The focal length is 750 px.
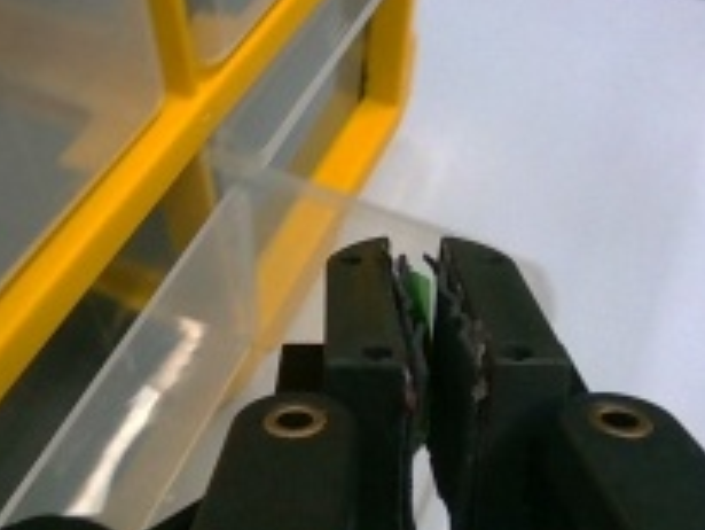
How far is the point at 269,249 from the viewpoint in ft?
0.651

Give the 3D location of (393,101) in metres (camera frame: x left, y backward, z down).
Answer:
(-0.017, -0.309, -0.067)

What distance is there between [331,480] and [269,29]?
145mm

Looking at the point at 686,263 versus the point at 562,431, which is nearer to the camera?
the point at 562,431

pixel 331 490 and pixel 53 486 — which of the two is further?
pixel 53 486

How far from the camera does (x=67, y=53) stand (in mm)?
128

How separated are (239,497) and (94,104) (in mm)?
100

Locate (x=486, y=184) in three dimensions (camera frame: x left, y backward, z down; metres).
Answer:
(-0.057, -0.318, -0.034)

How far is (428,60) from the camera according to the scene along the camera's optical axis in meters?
0.364

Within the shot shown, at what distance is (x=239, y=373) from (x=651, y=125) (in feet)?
0.736

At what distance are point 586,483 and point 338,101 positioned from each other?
22.9 cm

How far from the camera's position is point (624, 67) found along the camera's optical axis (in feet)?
1.203

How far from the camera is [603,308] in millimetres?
283

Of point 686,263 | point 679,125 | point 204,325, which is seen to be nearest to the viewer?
point 204,325

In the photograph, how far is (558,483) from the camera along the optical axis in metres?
0.072

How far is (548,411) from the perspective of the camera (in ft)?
0.256

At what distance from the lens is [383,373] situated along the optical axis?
0.080 m

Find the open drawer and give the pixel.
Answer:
(183,366)
